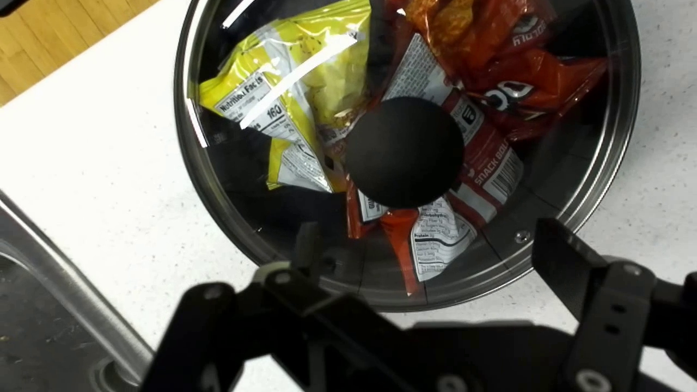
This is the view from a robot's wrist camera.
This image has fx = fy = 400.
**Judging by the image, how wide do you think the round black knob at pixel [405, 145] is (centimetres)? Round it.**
It measures about 6 cm.

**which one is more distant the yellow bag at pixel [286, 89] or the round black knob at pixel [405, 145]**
It's the yellow bag.

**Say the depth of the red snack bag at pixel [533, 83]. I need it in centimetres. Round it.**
The camera is 24 cm from the red snack bag at pixel [533, 83].

